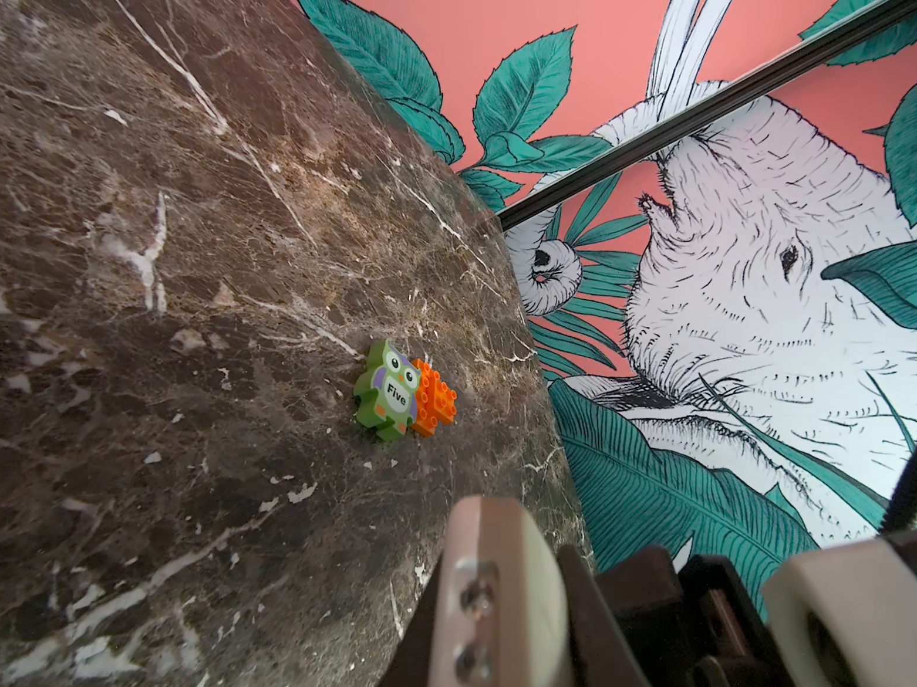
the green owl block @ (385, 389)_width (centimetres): 5
